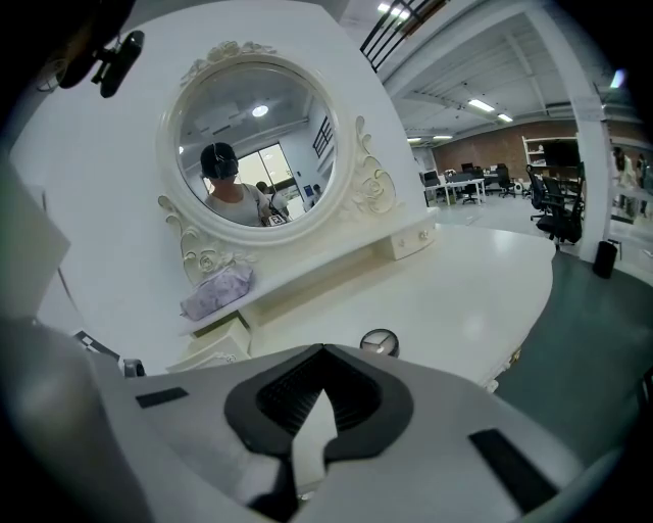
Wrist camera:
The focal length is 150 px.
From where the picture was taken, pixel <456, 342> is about 5.6 in away.
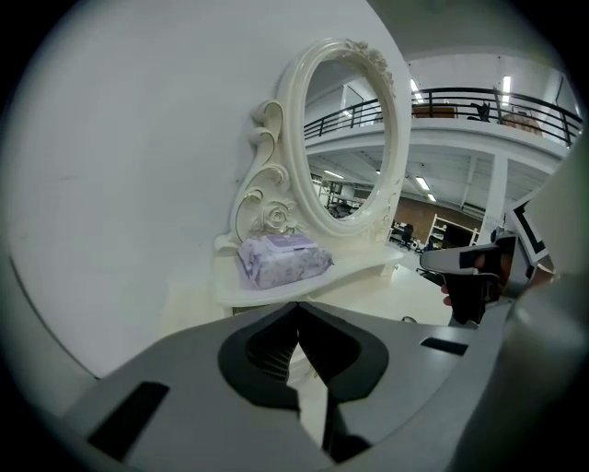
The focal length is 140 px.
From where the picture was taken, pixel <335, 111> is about 132.9 in away.
